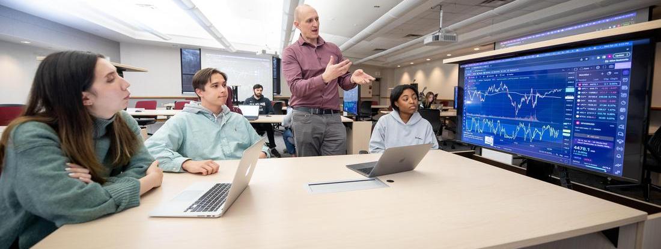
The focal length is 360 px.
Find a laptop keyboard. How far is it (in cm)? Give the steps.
Location: (211, 199)
Endpoints: (184, 211), (231, 185)
Size in the image = sqrt((231 - 184)**2 + (211 - 185)**2) = 54 px
Real size ~ 16.1 cm
Depth = focal length * real size / size in the image = 360 * 16.1 / 54 = 107.3 cm
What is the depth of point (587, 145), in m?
1.14
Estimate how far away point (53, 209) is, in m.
0.89
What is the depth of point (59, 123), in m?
1.00
